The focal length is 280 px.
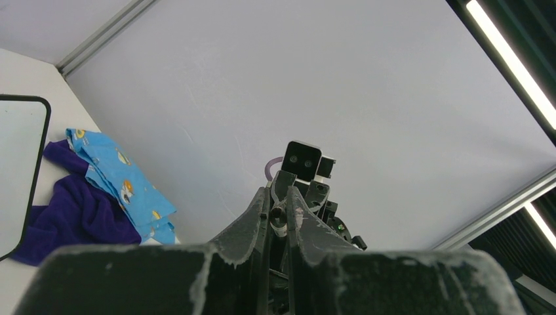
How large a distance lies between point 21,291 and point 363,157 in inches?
27.64

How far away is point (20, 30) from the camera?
634 mm

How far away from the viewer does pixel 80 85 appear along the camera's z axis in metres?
0.81

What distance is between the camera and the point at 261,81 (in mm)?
767

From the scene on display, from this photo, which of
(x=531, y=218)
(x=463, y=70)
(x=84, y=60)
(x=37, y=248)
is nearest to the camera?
(x=37, y=248)

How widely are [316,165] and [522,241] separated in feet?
14.01

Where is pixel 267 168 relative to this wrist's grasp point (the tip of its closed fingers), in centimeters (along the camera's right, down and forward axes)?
(-3.8, 0.8, 63.2)

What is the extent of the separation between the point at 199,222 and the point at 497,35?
2.24 meters

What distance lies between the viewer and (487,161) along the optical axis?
731 millimetres

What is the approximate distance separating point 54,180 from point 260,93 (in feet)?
1.61

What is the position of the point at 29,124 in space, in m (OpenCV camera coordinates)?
(-0.286, -0.039, 0.318)

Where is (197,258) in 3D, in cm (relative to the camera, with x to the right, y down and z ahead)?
(-1.0, 1.2, 3.4)

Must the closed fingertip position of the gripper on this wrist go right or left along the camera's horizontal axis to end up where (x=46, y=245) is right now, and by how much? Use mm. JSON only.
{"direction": "left", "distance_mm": 347}

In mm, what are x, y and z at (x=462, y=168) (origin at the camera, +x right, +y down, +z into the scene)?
(472, 26, 737)

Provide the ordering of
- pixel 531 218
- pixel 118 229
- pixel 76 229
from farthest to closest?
pixel 531 218 → pixel 118 229 → pixel 76 229

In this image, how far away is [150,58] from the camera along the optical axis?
78.7 centimetres

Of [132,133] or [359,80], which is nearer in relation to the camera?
[359,80]

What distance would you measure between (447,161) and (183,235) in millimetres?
750

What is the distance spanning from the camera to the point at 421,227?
75.6 centimetres

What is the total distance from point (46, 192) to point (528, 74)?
2519 mm

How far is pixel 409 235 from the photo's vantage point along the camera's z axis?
0.76 m

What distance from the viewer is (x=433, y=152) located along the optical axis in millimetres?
740

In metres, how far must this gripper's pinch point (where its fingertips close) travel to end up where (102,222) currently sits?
0.48

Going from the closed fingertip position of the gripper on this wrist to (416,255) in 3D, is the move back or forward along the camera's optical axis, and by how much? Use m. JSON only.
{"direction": "back", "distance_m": 0.115}

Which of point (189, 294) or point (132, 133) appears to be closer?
point (189, 294)

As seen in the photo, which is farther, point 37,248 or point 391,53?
point 391,53

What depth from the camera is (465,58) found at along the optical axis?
2.359ft
